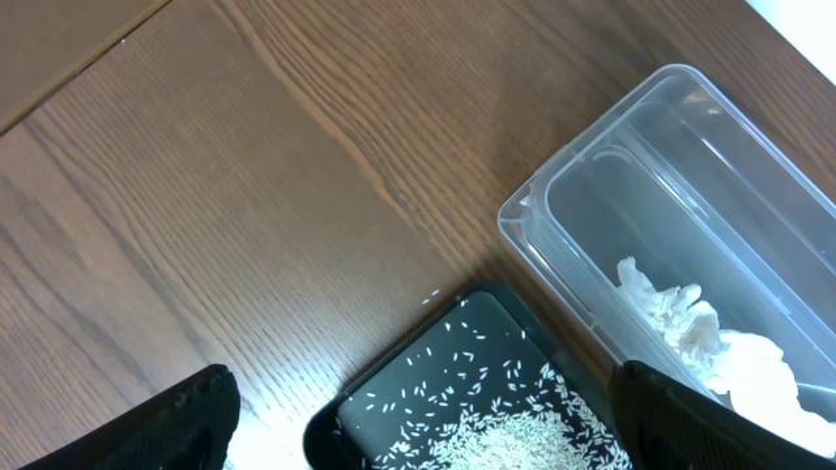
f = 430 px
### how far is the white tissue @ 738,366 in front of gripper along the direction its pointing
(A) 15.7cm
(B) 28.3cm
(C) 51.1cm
A

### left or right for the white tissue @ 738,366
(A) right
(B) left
A

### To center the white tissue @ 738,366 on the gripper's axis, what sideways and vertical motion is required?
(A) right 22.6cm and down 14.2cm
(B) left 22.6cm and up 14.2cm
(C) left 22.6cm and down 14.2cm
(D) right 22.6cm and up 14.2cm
A

